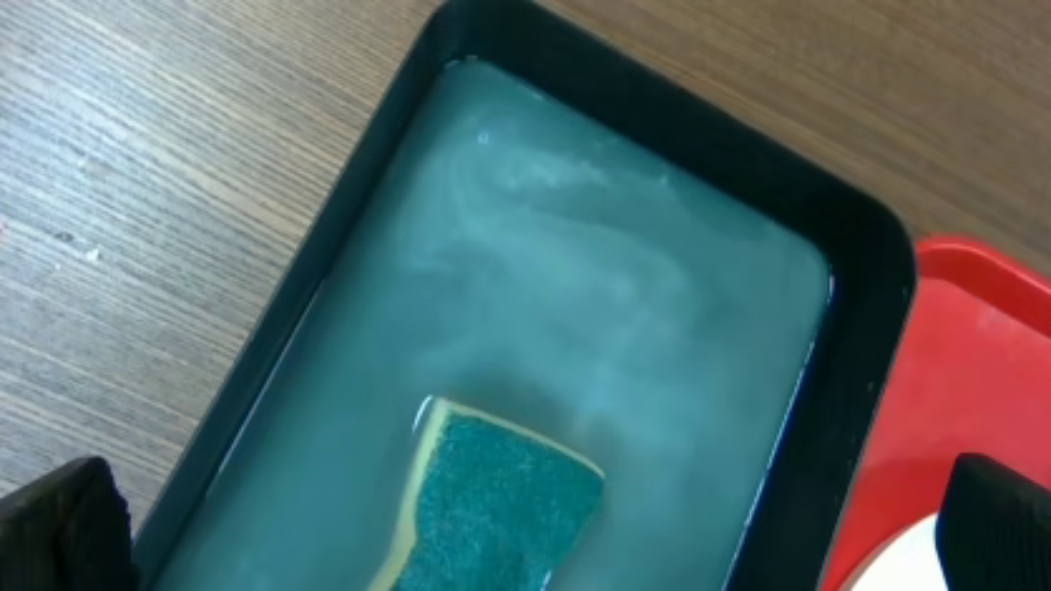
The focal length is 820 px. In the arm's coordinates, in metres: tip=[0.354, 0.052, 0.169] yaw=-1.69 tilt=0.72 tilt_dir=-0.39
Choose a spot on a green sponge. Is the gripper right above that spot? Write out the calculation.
Green sponge: pixel (486, 552)
Spot straight below the gripper: (403, 441)
Offset right in the image ≈ 0.023 m
Offset up in the image ≈ -0.031 m
Image right, in the arm's axes = (cos(yaw), sin(yaw)) = (cos(-1.69), sin(-1.69)) = (-0.119, -0.993)
Image up, in the arm's axes = (-sin(yaw), cos(yaw)) = (0.993, -0.119)
Move = offset right · image right + offset up · image up = 0.023 · (-0.119, -0.993) + (-0.031) · (0.993, -0.119) = (-0.034, -0.019) m
Target = tip + move = (0.354, 0.052) + (-0.034, -0.019) = (0.320, 0.033) m
Length of the move = √((-0.034)² + (-0.019)²) = 0.039 m
Lined up (within 0.02 m)? 0.039 ≥ 0.02, so no
